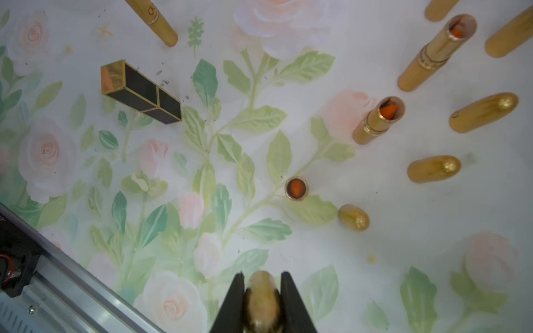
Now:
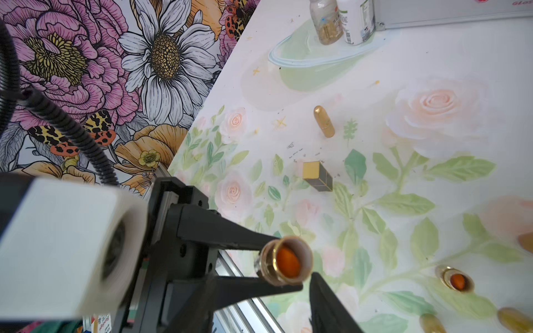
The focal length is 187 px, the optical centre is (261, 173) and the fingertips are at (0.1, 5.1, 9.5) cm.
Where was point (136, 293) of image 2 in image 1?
out of view
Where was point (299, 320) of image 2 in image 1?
[160, 295]
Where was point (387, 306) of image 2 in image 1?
[249, 242]
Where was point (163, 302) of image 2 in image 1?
out of view
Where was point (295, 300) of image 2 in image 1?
[152, 273]
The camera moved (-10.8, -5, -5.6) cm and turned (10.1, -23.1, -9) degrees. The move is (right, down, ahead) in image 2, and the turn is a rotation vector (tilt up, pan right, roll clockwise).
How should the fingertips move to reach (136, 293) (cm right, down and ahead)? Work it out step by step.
In image 1: out of view, so can't triangulate
Depth ≈ 10.6 cm
Right of the camera ≈ -7.1 cm
Down from the camera ≈ 6.3 cm
Offset = (right, down, depth) − fingertips = (-7.1, 6.3, 10.6) − (0.1, 5.1, 9.5) = (-7.2, 1.2, 1.1) cm
Between the fingers? no
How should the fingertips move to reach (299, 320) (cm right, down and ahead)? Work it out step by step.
In image 1: (160, 295)
Lens distortion: small
Without the rotation = (160, 295) rotated by (-10.1, 23.1, 9) degrees = (218, 313)
Parallax in x = 218 − 299 = -81 px
Pixels from centre = 218 − 261 = -43 px
Depth = (focal length × move right − pixels from centre × move ahead) / parallax = (187 × (-10.8) − (-43) × (-5.6)) / (-81) = (-2019.6 − 240.8) / (-81) = -2260.4 / (-81) = 27.9 cm
Right of the camera ≈ 5.7 cm
Down from the camera ≈ 20.4 cm
Offset = (right, down, depth) − fingertips = (5.7, 20.4, 27.9) − (0.1, 5.1, 9.5) = (5.6, 15.3, 18.4) cm
Between the fingers? no
